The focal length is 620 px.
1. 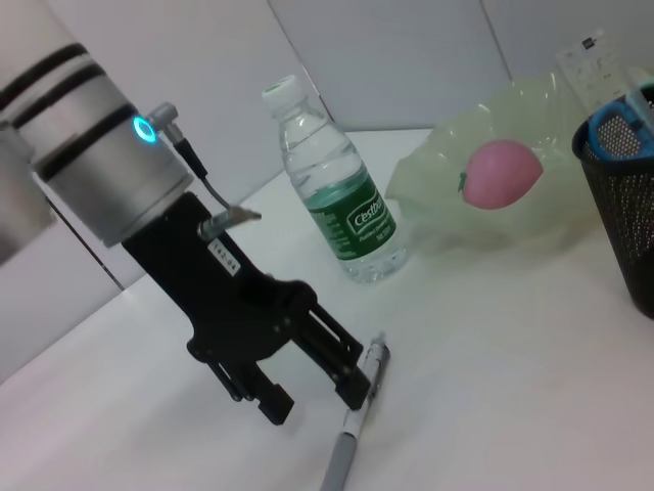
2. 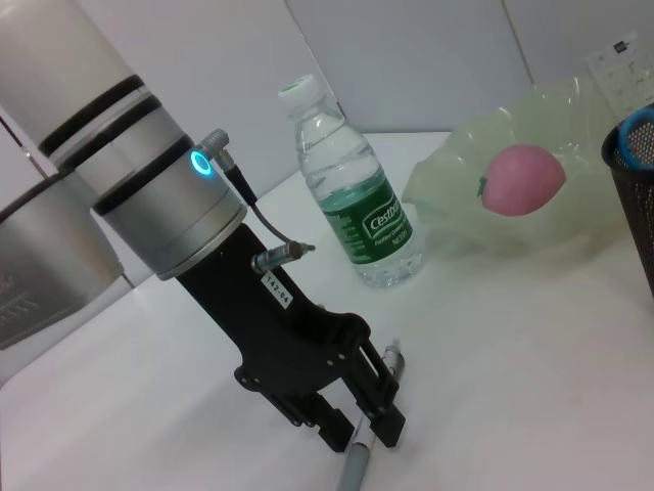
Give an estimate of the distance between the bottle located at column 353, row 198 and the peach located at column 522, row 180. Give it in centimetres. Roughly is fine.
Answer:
Looks like 12 cm.
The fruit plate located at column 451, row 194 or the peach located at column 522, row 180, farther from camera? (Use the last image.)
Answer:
That's the fruit plate.
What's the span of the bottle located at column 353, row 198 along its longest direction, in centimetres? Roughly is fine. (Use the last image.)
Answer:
It's about 18 cm long.
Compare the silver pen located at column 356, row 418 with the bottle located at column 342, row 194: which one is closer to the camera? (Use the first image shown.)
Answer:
The silver pen sits closer.
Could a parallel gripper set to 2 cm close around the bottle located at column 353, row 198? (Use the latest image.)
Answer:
nope
